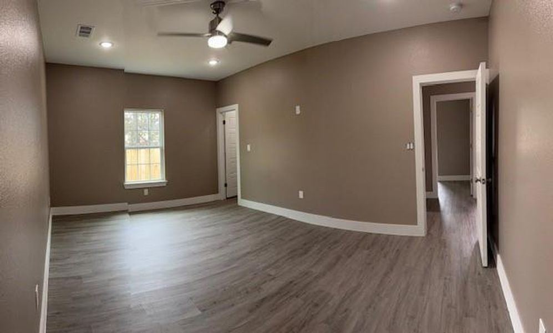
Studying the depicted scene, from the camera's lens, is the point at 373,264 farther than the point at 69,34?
No

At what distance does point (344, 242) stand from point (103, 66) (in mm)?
5097

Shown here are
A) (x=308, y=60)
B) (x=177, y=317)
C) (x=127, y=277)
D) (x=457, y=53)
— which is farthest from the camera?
(x=308, y=60)

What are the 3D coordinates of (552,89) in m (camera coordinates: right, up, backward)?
(1.24, 0.34, -1.49)

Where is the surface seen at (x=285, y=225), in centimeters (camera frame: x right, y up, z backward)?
(14, -90, -511)

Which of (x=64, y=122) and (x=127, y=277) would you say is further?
(x=64, y=122)

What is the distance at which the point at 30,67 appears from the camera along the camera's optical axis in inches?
94.0

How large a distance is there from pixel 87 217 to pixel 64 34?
9.67 ft

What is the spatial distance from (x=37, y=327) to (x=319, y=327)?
1.69 meters

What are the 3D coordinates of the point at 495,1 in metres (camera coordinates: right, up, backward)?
(2.16, 1.63, -3.28)

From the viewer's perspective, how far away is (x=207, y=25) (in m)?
4.02

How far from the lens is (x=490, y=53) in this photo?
3654 millimetres

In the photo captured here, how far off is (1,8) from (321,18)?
3267mm

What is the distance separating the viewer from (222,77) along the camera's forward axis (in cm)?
707

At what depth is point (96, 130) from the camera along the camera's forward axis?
5996mm

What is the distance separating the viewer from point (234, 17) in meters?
3.79

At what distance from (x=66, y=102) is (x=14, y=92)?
4.93 m

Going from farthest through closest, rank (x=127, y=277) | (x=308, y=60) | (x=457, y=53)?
(x=308, y=60) → (x=457, y=53) → (x=127, y=277)

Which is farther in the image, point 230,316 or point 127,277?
point 127,277

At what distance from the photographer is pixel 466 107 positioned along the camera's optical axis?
9812 mm

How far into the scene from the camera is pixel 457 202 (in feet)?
21.7

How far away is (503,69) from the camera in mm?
2838

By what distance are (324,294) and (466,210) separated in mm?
4311
